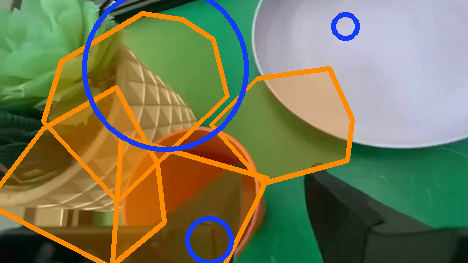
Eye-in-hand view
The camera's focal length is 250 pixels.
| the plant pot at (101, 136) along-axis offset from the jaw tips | 35 millimetres |
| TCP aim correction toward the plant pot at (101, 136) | 95 millimetres to the left / 4 millimetres up |
